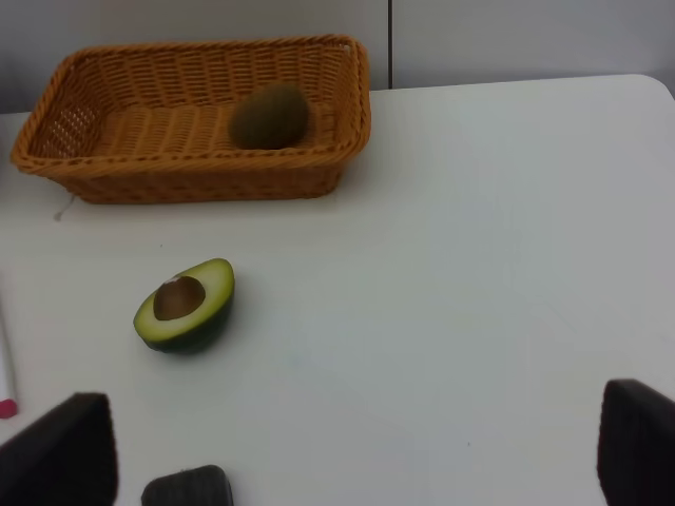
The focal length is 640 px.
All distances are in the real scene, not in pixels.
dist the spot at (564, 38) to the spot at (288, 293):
0.402 metres
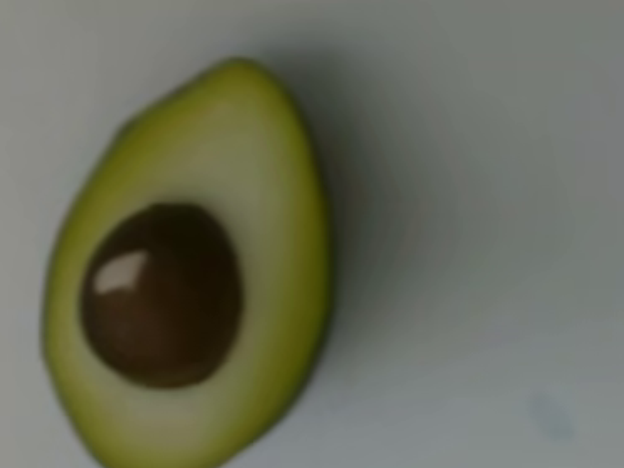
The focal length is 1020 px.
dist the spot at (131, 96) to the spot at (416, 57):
0.068 metres
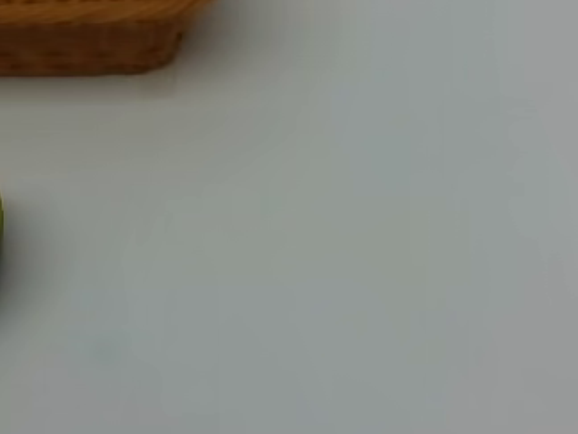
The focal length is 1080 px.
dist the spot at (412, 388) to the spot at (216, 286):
0.092 metres
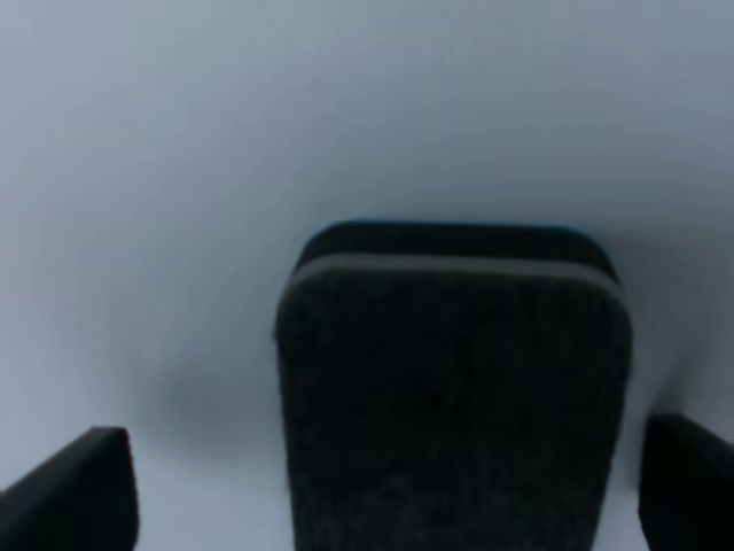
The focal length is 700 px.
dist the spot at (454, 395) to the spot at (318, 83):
0.051 metres
